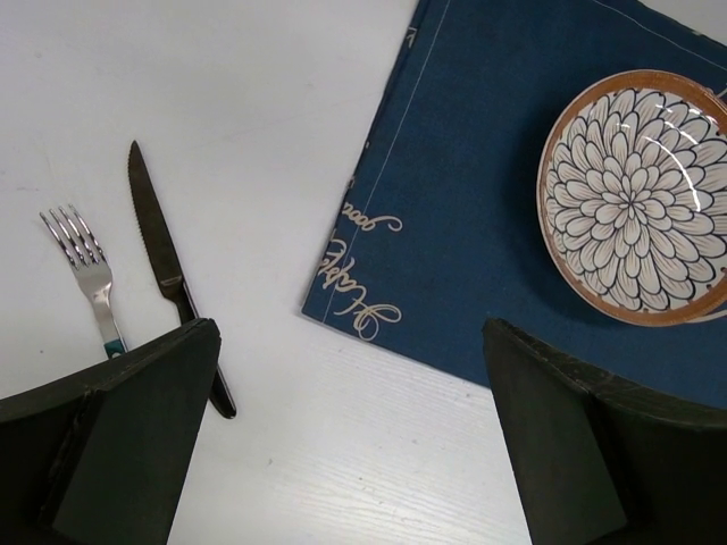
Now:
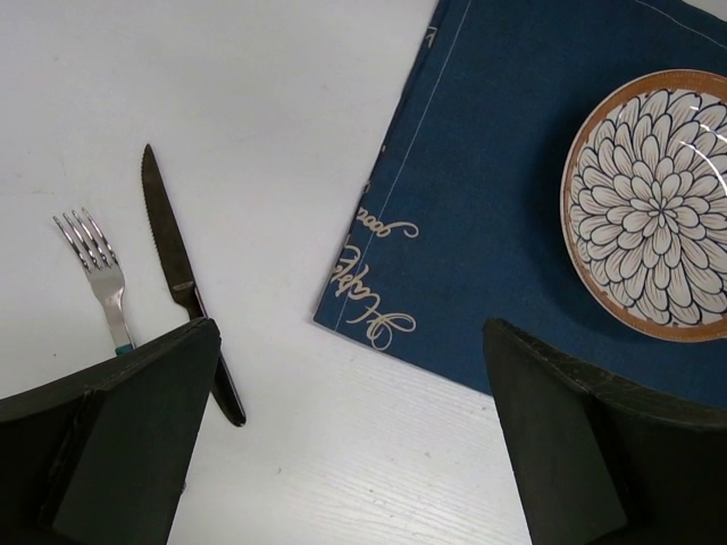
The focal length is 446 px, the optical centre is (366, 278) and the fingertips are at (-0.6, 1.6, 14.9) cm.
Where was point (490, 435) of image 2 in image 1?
[474, 421]
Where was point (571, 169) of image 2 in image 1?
[547, 164]
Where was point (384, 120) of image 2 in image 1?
[367, 118]
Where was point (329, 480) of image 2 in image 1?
[320, 470]
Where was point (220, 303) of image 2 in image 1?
[208, 298]
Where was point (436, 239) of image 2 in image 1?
[419, 232]
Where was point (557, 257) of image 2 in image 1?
[534, 248]
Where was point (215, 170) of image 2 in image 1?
[202, 167]
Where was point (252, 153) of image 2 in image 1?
[239, 150]
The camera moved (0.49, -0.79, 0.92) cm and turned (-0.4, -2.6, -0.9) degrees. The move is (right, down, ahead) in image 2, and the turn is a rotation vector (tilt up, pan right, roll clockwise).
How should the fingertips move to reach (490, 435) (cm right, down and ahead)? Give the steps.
Same point in image 1: (474, 421)
Lens distortion: small
Corrected for the turn = (474, 421) rotated by (0.4, 2.6, 0.9) degrees = (493, 421)
Parallax in y = 421 − 435 = -14 px
Pixels from centre = 421 − 278 = 143 px
Depth = (focal length × move down − pixels from centre × move ahead) ÷ parallax = (446 × (-0.79) − 143 × 0.92) ÷ (-14) = (-352.34 − 131.56) ÷ (-14) = -483.9 ÷ (-14) = 34.6 cm
Right of the camera = (x − centre x) × depth ÷ focal length = (490 − 366) × 34.6 ÷ 446 = 9.6 cm
Down from the camera = (y − centre y) × depth ÷ focal length = (435 − 278) × 34.6 ÷ 446 = 12.2 cm
Offset = (right, down, depth) − fingertips = (9.6, 12.2, 34.6) − (-0.6, 1.6, 14.9) = (10.2, 10.6, 19.7) cm
Between the fingers? no
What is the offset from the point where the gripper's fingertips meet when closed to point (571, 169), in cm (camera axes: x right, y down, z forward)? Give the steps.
Same point in image 1: (547, 164)
Lens distortion: small
Corrected for the turn = (547, 164) rotated by (0.4, 2.6, 0.9) degrees = (573, 161)
Parallax in y = 161 − 169 = -8 px, too small to triangulate
Depth by eye ≈ 32.6 cm
Right of the camera ≈ 15.1 cm
Down from the camera ≈ -8.1 cm
Offset = (right, down, depth) − fingertips = (15.1, -8.1, 32.6) − (-0.6, 1.6, 14.9) = (15.7, -9.7, 17.7) cm
Between the fingers? no
